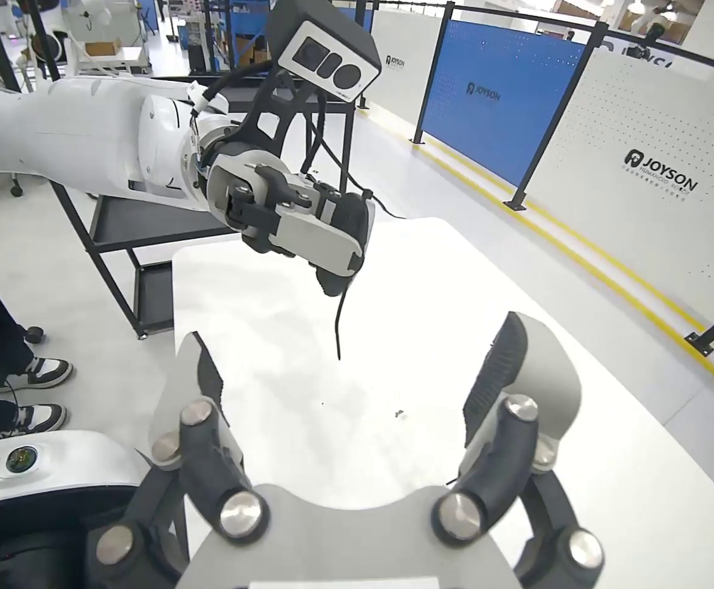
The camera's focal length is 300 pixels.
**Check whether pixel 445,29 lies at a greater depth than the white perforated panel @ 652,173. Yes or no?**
Yes.

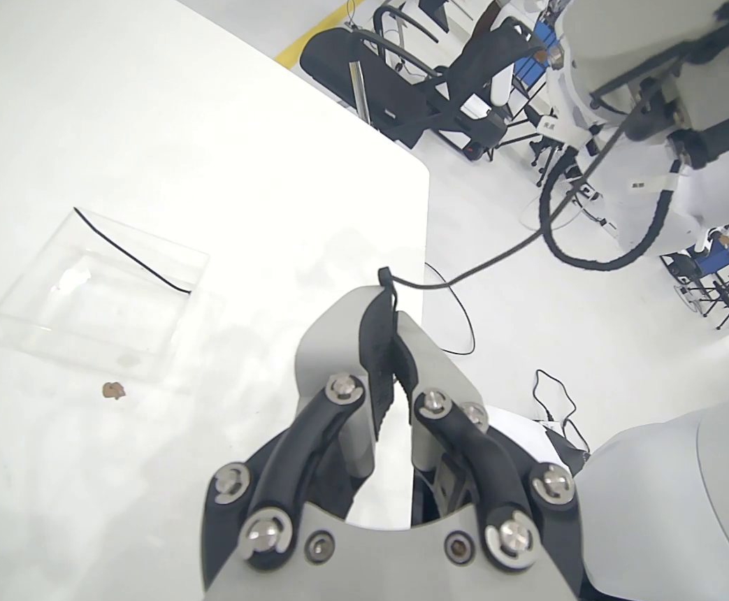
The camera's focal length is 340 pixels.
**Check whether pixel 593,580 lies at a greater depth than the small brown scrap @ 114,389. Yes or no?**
Yes.

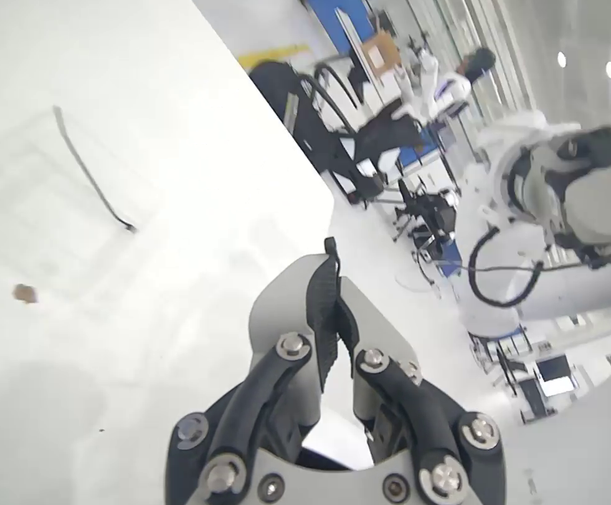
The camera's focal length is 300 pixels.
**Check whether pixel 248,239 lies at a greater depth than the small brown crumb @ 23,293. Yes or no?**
Yes.

